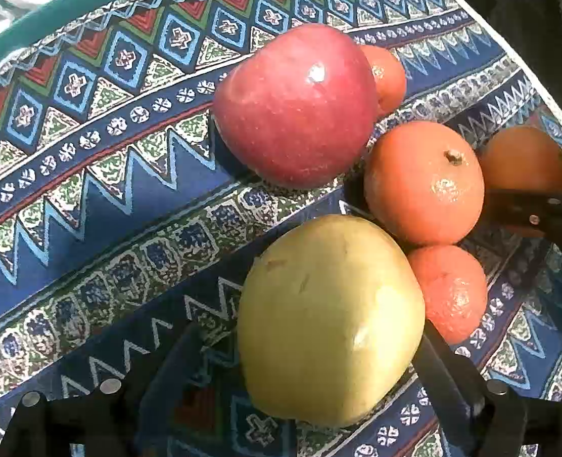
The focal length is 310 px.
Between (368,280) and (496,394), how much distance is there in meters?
0.050

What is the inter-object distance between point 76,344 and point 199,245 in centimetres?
7.4

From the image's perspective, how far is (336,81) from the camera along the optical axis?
4.11 inches

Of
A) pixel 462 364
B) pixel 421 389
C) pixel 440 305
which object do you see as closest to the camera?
pixel 462 364

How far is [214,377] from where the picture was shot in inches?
4.65

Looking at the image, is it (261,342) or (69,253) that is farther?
(69,253)

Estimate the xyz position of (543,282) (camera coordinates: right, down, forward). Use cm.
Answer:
(18.2, 3.6, 15.6)

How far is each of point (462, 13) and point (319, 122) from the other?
1.002 feet

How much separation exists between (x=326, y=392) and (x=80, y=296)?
0.110m

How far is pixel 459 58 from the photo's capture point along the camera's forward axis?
226 mm

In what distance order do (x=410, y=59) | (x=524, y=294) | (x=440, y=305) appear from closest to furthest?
(x=440, y=305)
(x=524, y=294)
(x=410, y=59)

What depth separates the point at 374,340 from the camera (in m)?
0.079

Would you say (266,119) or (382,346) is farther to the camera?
(266,119)

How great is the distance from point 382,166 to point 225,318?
0.095m

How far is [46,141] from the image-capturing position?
130mm

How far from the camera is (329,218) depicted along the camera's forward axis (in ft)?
0.335

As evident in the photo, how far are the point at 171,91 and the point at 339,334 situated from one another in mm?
153

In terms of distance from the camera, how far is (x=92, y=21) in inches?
5.39

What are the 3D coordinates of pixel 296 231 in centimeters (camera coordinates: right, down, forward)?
(0.5, 0.1, 10.3)

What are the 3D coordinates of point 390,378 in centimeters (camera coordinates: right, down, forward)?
(3.2, 4.5, 8.1)

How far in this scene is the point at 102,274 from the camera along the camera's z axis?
12.1 centimetres

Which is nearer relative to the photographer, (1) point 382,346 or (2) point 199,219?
(1) point 382,346

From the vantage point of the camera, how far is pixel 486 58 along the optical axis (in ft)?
0.752
